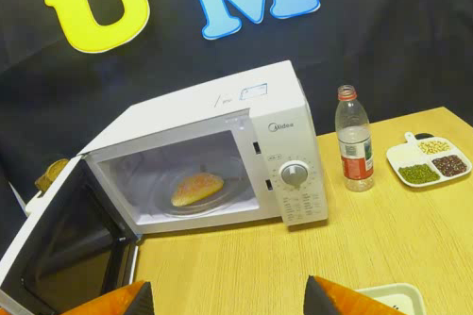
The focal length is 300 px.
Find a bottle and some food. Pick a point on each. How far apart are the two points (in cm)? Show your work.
Bottle: at (350, 112), depth ~ 46.7 cm
Food: at (199, 185), depth ~ 66.2 cm
Offset in the image plane ~ 30.5 cm
Depth offset = 66.2 - 46.7 = 19.5 cm
Straight-line distance = sqrt(offset in the image plane**2 + depth offset**2) = sqrt(30.5**2 + 19.5**2) = 36.2 cm
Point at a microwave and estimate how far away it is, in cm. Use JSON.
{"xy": [228, 128], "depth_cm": 45.8}
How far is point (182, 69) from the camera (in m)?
0.788
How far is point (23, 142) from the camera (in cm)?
90.9
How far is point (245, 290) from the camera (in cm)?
42.1
